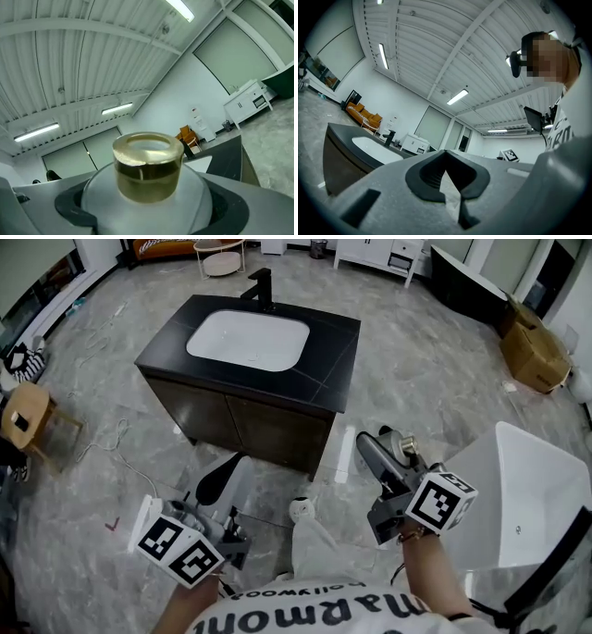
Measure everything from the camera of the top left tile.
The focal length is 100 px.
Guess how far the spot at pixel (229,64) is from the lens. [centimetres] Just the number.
233.5
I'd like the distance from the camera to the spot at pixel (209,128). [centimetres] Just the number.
287.9
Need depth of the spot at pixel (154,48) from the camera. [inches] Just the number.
96.5
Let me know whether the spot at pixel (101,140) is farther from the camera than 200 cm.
yes
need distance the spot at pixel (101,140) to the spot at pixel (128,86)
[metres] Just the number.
2.724
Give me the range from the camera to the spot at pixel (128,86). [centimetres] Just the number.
339.7
